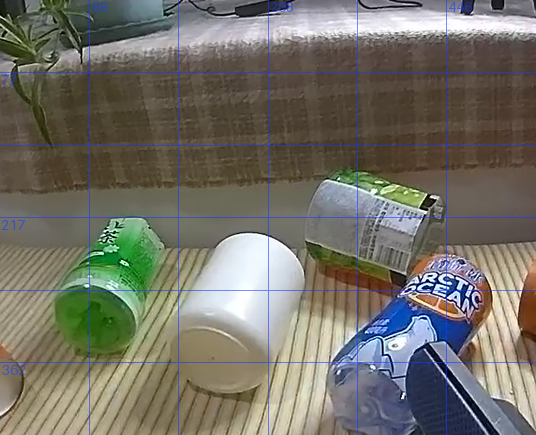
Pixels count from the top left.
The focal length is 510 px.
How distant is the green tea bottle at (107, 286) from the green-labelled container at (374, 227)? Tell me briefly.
Close to 0.204m.

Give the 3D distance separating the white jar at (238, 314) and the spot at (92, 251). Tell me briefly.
About 0.155m apart.

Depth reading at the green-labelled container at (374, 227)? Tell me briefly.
0.393m or so.

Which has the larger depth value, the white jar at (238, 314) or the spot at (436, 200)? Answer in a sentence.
The more distant is the spot at (436, 200).

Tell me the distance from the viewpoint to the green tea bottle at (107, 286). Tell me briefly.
Approximately 0.348m.

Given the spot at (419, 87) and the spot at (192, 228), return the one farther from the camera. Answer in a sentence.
The spot at (192, 228) is the farther one.

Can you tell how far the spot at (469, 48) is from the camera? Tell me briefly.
Around 0.418m.

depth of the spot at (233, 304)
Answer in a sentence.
It's 0.316m away.

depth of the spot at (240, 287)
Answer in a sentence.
The camera is 0.330m from the spot at (240, 287).

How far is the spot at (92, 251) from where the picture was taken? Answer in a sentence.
It's 0.397m away.

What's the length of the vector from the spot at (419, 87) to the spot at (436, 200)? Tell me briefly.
Approximately 0.110m.

